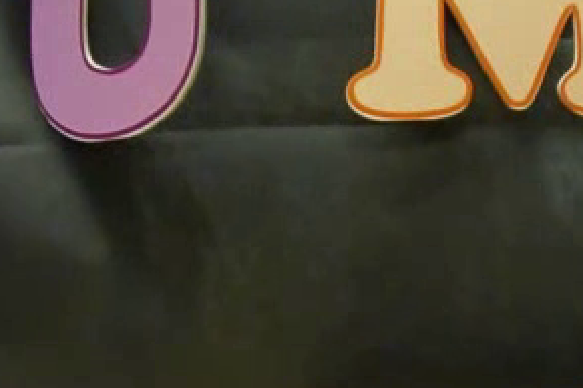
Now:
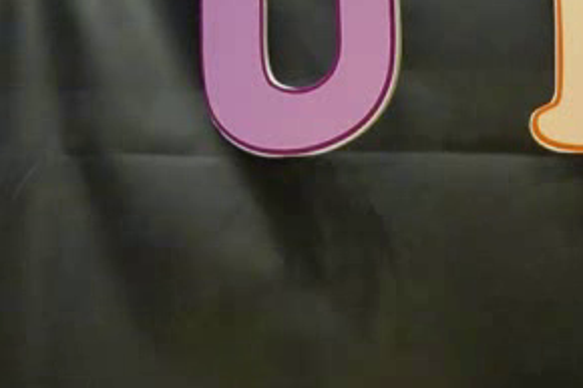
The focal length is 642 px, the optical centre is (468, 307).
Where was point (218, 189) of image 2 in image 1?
[45, 178]
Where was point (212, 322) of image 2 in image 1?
[42, 316]
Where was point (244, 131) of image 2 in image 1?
[64, 116]
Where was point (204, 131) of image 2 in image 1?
[31, 119]
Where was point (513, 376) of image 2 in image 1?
[343, 360]
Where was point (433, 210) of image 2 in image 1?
[251, 188]
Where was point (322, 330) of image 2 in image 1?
[147, 319]
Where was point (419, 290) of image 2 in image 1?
[240, 273]
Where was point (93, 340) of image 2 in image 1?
out of view
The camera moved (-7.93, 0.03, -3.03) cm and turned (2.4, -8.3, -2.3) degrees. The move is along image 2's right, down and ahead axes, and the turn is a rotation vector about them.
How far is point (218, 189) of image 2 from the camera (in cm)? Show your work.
In image 1: (45, 178)
Lens distortion: too large to triangulate
Estimated depth ≈ 62.0 cm
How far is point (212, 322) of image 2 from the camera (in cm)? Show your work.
In image 1: (42, 316)
Lens distortion: too large to triangulate
Estimated depth ≈ 62.7 cm
